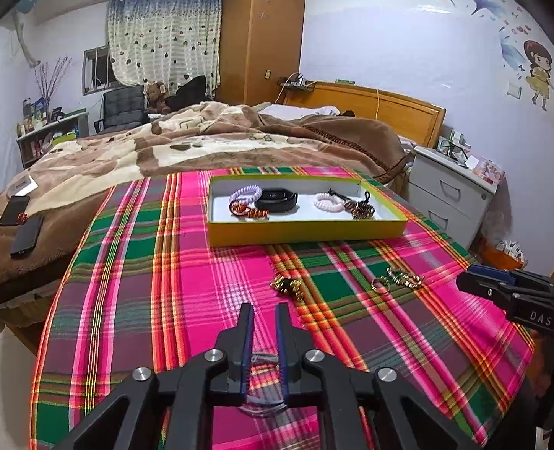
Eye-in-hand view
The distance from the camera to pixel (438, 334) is 7 inches.
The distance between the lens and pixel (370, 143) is 37 inches.
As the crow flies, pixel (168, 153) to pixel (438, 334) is 34 inches.
